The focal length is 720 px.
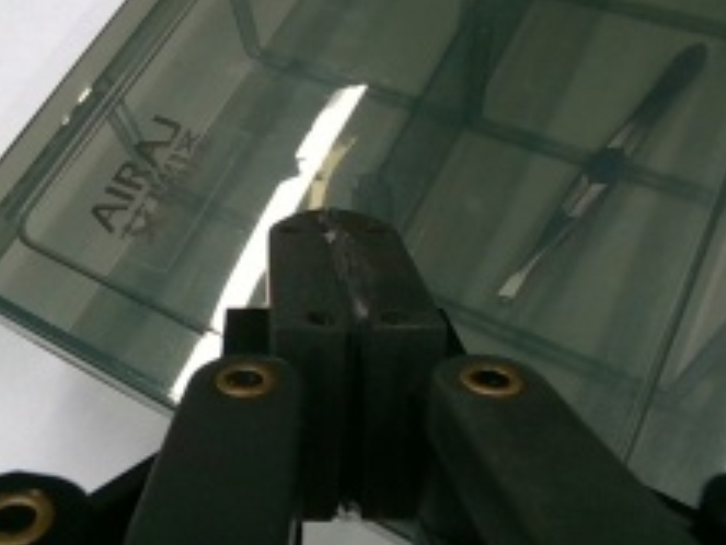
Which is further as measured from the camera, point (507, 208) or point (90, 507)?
point (507, 208)

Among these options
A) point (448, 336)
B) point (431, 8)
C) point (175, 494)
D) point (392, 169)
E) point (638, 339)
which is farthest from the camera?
point (431, 8)

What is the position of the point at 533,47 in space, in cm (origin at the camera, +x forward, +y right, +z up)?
(19.1, 4.4, 5.8)

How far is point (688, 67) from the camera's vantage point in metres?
0.184

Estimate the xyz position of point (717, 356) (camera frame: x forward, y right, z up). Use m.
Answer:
(0.152, 0.071, -0.017)

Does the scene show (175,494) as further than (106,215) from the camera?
No

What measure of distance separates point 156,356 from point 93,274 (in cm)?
2.8

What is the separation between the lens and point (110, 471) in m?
0.151

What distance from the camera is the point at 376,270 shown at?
0.326 ft

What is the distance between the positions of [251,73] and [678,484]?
0.464 ft

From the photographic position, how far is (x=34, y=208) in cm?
14.1

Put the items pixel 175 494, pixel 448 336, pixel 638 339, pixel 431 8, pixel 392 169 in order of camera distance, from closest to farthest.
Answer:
pixel 175 494, pixel 448 336, pixel 638 339, pixel 392 169, pixel 431 8

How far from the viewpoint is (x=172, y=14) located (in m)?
0.159

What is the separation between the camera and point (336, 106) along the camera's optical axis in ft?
0.617

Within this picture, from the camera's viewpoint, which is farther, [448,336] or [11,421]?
[11,421]

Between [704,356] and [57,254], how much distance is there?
146 mm

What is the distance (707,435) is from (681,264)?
4.3cm

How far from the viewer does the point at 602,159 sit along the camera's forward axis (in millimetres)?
174

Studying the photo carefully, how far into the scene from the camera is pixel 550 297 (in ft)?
0.526

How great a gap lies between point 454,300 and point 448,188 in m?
0.029

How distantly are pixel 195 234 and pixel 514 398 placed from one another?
11.6 cm

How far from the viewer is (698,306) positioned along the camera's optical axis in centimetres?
15.7

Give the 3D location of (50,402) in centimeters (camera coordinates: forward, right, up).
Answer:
(15.9, -7.3, -3.0)
